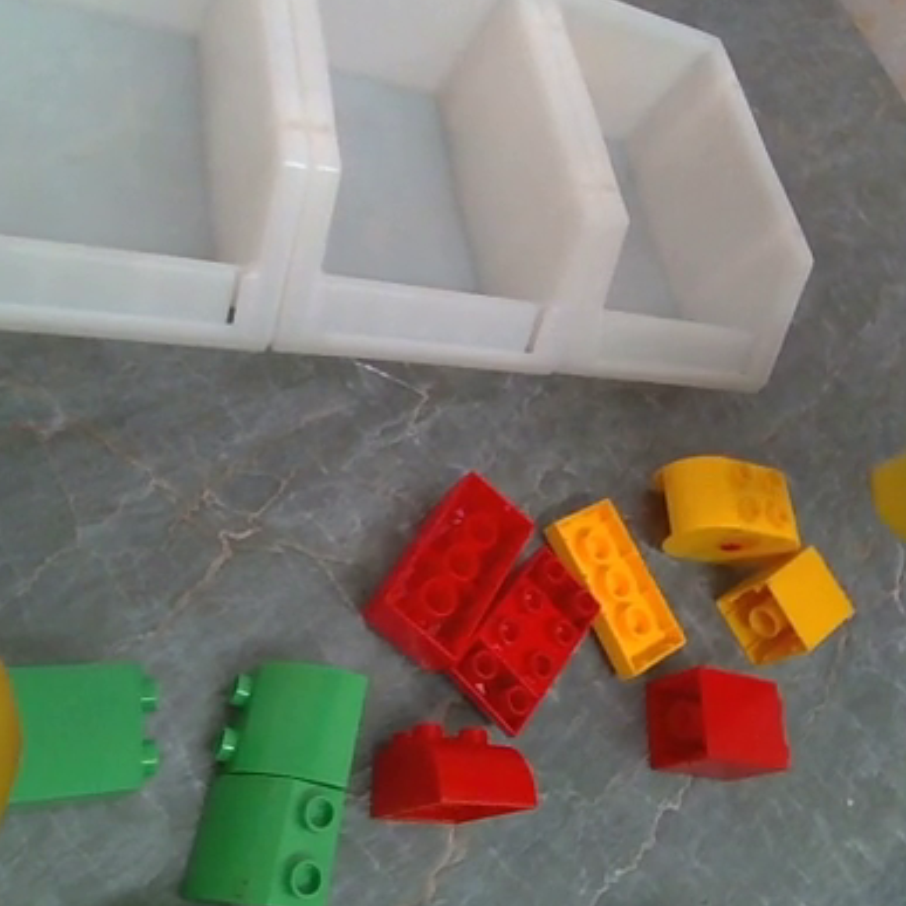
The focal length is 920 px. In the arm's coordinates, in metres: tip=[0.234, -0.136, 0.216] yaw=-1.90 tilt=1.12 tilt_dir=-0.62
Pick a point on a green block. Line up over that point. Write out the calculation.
Green block: pixel (87, 747)
Going straight down, the gripper lands at: (81, 865)
Offset right in the picture ~ -0.009 m
Offset up in the picture ~ 0.023 m
Picture right, in the arm's axes = (cos(yaw), sin(yaw)) = (cos(-1.90), sin(-1.90)) = (-0.323, -0.946)
Picture up, in the arm's axes = (-sin(yaw), cos(yaw)) = (0.946, -0.323)
Move = offset right * picture right + offset up * picture up = -0.009 * (-0.323, -0.946) + 0.023 * (0.946, -0.323) = (0.025, 0.001) m
Target = tip + move = (0.234, -0.136) + (0.025, 0.001) = (0.259, -0.135) m
Distance to move = sqrt(0.025**2 + 0.001**2) = 0.025 m
Lined up before moving (within 0.02 m)? 0.025 >= 0.02, so no
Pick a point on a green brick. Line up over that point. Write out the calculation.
Green brick: pixel (296, 712)
Going straight down, the gripper lands at: (81, 865)
Offset right in the picture ~ 0.046 m
Offset up in the picture ~ 0.039 m
Picture right, in the arm's axes = (cos(yaw), sin(yaw)) = (cos(-1.90), sin(-1.90)) = (-0.323, -0.946)
Picture up, in the arm's axes = (-sin(yaw), cos(yaw)) = (0.946, -0.323)
Move = offset right * picture right + offset up * picture up = 0.046 * (-0.323, -0.946) + 0.039 * (0.946, -0.323) = (0.022, -0.056) m
Target = tip + move = (0.234, -0.136) + (0.022, -0.056) = (0.256, -0.192) m
Distance to move = sqrt(0.022**2 + (-0.056)**2) = 0.060 m
Lined up before moving (within 0.02 m)? 0.060 >= 0.02, so no
